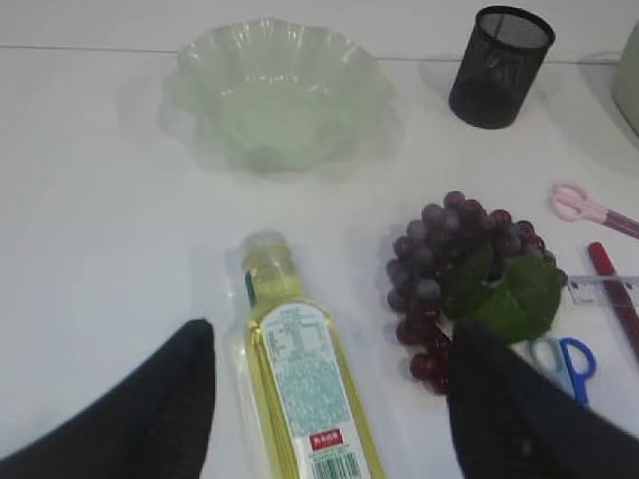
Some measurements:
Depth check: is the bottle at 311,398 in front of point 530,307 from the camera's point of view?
yes
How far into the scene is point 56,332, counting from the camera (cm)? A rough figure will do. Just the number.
41
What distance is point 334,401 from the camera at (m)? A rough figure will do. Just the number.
0.34
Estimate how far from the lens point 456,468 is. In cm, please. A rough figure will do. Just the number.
39
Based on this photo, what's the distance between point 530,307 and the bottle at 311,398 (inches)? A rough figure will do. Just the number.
7
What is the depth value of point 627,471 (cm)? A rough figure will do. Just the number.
7
